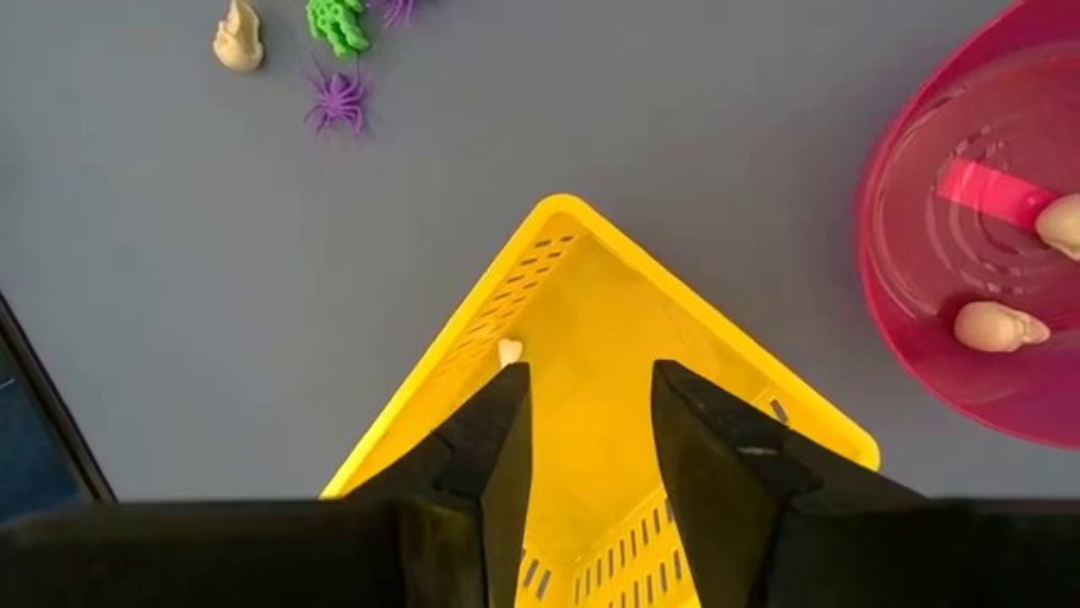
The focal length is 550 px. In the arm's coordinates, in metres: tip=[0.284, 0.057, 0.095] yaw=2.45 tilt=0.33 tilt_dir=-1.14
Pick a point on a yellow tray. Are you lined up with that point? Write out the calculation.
Yellow tray: at (574, 321)
Spot straight below the gripper: (645, 296)
Error right in the image ≈ -0.026 m
Error up in the image ≈ -0.011 m
Image right, in the arm's axes = (cos(yaw), sin(yaw)) = (cos(2.45), sin(2.45)) = (-0.770, 0.638)
Image up, in the arm's axes = (-sin(yaw), cos(yaw)) = (-0.638, -0.770)
Move = error right * image right + error up * image up = -0.026 * (-0.770, 0.638) + (-0.011) * (-0.638, -0.770) = (0.027, -0.008) m
New position = tip + move = (0.284, 0.057) + (0.027, -0.008) = (0.311, 0.049) m
Distance to move = sqrt(0.027^2 + (-0.008)^2) = 0.028 m
Lined up (within 0.02 m)? 0.028 >= 0.02, so no
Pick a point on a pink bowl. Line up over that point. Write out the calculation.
Pink bowl: at (977, 254)
Spot straight below the gripper: (645, 296)
Error right in the image ≈ 0.101 m
Error up in the image ≈ 0.019 m
Image right, in the arm's axes = (cos(yaw), sin(yaw)) = (cos(2.45), sin(2.45)) = (-0.770, 0.638)
Image up, in the arm's axes = (-sin(yaw), cos(yaw)) = (-0.638, -0.770)
Move = error right * image right + error up * image up = 0.101 * (-0.770, 0.638) + 0.019 * (-0.638, -0.770) = (-0.090, 0.050) m
New position = tip + move = (0.284, 0.057) + (-0.090, 0.050) = (0.194, 0.107) m
Distance to move = sqrt((-0.090)^2 + 0.050^2) = 0.103 m
Lined up to begin with (within 0.02 m)? 0.103 >= 0.02, so no
